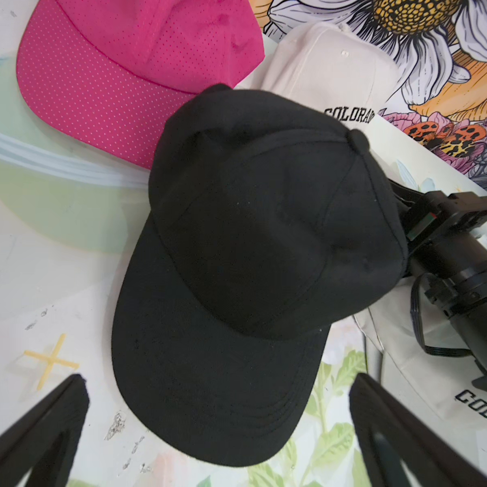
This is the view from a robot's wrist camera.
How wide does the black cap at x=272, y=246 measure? Approximately 15.7 centimetres
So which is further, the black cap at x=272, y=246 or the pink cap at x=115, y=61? The pink cap
